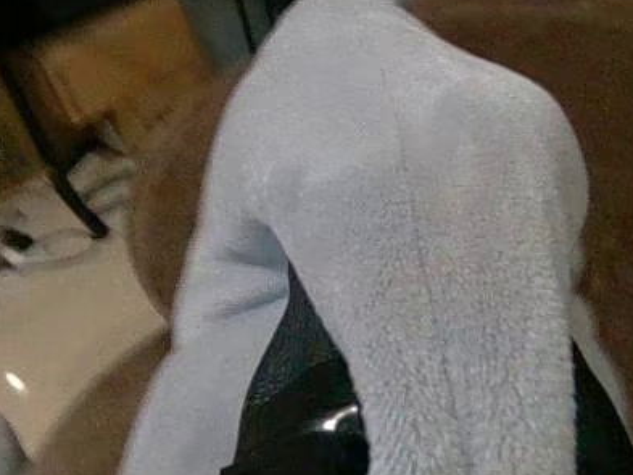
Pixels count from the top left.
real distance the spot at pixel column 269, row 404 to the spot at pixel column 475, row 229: 2.7 cm.
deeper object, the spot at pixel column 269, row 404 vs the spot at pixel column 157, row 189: The spot at pixel column 157, row 189.
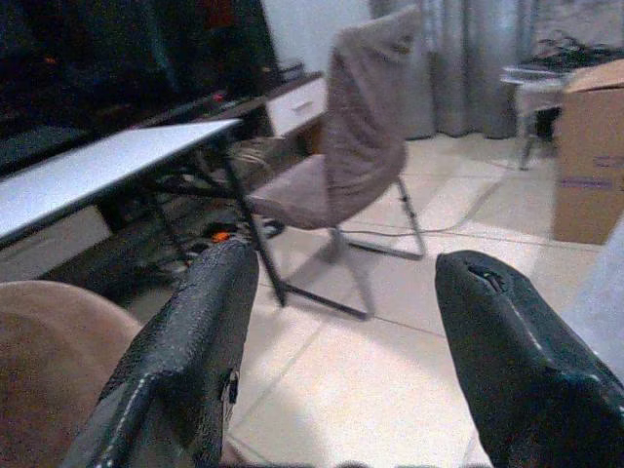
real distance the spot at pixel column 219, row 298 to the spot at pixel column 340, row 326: 124.1 cm.
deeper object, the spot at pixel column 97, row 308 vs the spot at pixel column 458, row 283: The spot at pixel column 97, row 308.
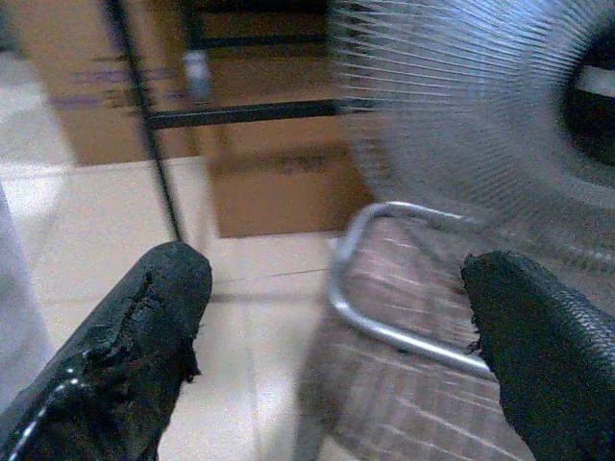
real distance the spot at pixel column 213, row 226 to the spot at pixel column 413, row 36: 89.7 cm.
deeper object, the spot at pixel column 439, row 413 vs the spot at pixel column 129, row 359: The spot at pixel column 439, row 413.
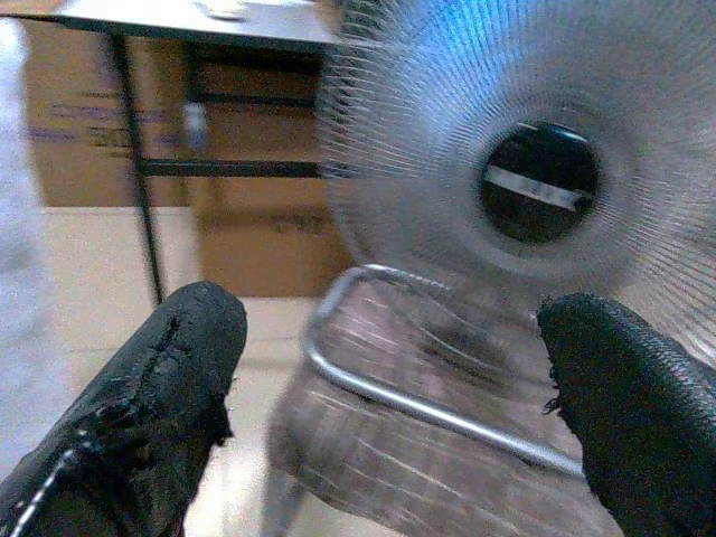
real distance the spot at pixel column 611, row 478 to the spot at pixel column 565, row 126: 31.6 cm.
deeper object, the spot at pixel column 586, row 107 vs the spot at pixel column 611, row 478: The spot at pixel column 586, row 107.
